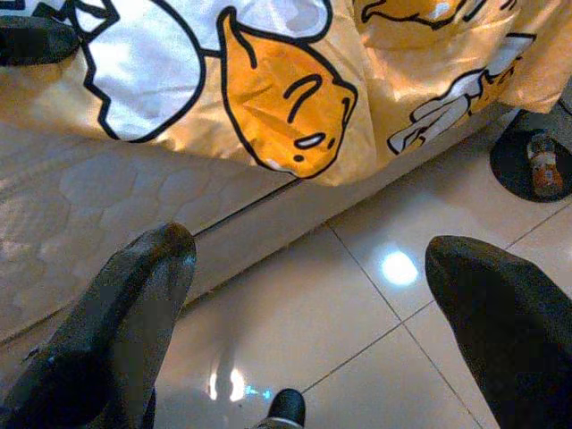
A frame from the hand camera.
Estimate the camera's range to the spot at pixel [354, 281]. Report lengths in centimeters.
74.8cm.
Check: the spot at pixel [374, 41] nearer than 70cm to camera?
Yes.
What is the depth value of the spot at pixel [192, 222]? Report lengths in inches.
18.6in.
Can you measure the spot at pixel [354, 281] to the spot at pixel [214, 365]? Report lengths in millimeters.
320mm.
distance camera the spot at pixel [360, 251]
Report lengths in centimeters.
77.6cm.
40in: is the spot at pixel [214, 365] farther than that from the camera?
No.
